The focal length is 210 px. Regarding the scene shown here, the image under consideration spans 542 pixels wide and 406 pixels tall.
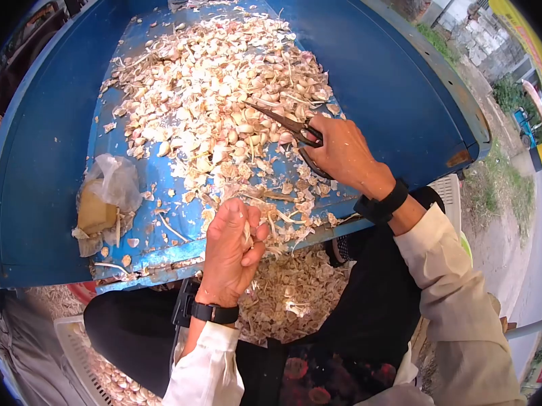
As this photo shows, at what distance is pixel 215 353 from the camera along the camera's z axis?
19.8 centimetres

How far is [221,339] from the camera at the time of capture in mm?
207

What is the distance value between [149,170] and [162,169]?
0.03 metres

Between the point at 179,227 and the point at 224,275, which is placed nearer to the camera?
the point at 224,275

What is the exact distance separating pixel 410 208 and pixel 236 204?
0.678 ft

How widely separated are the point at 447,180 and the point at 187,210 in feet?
2.98

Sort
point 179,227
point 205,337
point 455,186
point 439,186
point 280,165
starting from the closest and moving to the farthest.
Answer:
point 205,337 < point 179,227 < point 280,165 < point 455,186 < point 439,186

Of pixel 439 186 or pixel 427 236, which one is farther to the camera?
pixel 439 186

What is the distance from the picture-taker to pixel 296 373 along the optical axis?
0.26 m

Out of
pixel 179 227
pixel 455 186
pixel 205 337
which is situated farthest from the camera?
pixel 455 186

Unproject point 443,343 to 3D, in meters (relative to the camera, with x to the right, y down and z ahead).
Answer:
(0.209, 0.165, 0.138)

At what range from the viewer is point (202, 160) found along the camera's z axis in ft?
1.11

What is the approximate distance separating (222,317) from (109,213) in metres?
0.25

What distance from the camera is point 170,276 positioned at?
0.976ft

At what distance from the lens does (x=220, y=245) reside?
0.754 feet

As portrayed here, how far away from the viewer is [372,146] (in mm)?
368

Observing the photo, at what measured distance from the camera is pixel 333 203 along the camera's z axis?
36.4cm

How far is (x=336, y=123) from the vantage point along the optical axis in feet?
0.79

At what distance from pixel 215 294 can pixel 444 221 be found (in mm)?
302

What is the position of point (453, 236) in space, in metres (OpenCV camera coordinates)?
(0.239, 0.040, 0.191)

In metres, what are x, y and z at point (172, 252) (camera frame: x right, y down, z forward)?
(-0.163, 0.080, 0.309)

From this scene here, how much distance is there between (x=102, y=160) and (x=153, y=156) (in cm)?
10.9

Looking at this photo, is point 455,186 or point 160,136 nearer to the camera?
point 160,136
